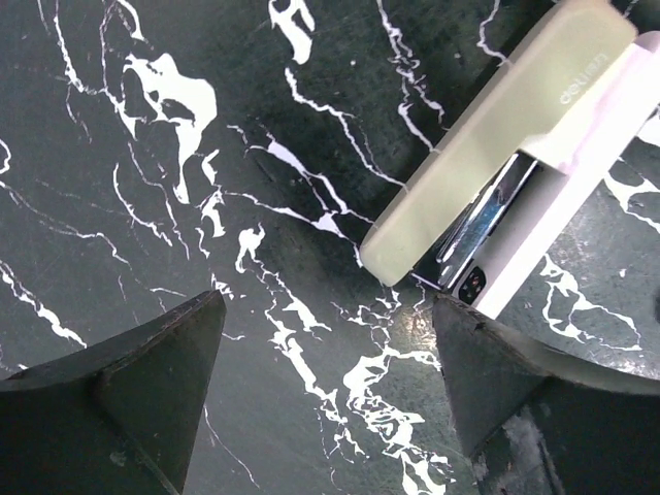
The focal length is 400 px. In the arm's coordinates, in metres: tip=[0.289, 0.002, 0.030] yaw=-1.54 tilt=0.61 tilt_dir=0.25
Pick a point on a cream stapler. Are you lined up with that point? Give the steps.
Cream stapler: at (487, 203)
Where the gripper would land if lowered straight down: (334, 283)
Error right in the image ≈ 0.053 m
Error up in the image ≈ 0.039 m
Image right, in the arm's axes = (cos(yaw), sin(yaw)) = (cos(-1.54), sin(-1.54)) = (0.031, -1.000)
Image up, in the arm's axes = (-sin(yaw), cos(yaw)) = (1.000, 0.031)
Move = error right × image right + error up × image up = 0.053 × (0.031, -1.000) + 0.039 × (1.000, 0.031) = (0.041, -0.052) m
New position = tip + move = (0.289, 0.002) + (0.041, -0.052) = (0.330, -0.050) m
Length of the move = √(0.041² + (-0.052)²) = 0.066 m
Lined up (within 0.02 m)? 0.066 ≥ 0.02, so no
